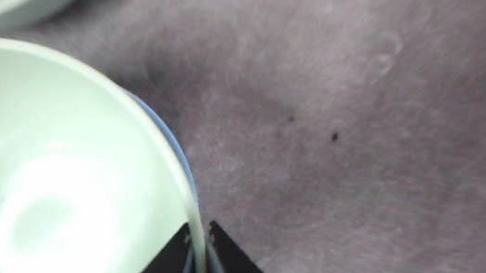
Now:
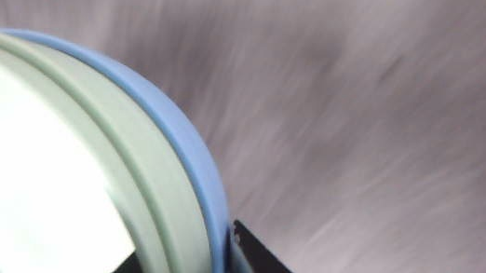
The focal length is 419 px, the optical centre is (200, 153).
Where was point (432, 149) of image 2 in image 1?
[366, 209]
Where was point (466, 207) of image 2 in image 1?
[386, 262]
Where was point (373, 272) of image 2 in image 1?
out of view
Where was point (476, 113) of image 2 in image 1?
[404, 185]
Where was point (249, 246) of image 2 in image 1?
on the gripper
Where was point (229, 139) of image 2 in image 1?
[196, 167]
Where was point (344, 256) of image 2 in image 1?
out of view
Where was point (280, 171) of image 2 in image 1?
[237, 205]
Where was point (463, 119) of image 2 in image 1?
[393, 189]
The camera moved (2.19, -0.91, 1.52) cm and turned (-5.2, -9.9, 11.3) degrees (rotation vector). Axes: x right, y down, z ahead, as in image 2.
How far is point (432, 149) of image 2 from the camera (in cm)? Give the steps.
Match in image 1: (366, 209)
Lens distortion: small
With the camera's turn undone = (366, 209) rotated by (5.2, 9.9, -11.3) degrees = (460, 130)
Parallax in x = 460 - 432 = 28 px
Pixels from centre = 460 - 200 = 260 px
Depth = (focal length * move right - pixels from centre * move ahead) / parallax = (419 * 2.19 - 260 * 1.52) / 28 = (917.61 - 395.2) / 28 = 522.41 / 28 = 18.7 cm
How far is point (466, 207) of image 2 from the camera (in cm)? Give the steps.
Match in image 1: (386, 262)
Lens distortion: small
With the camera's turn undone = (386, 262) rotated by (5.2, 9.9, -11.3) degrees = (493, 182)
Parallax in x = 493 - 466 = 27 px
Pixels from centre = 493 - 200 = 293 px
Depth = (focal length * move right - pixels from centre * move ahead) / parallax = (419 * 2.19 - 293 * 1.52) / 27 = (917.61 - 445.36) / 27 = 472.25 / 27 = 17.5 cm
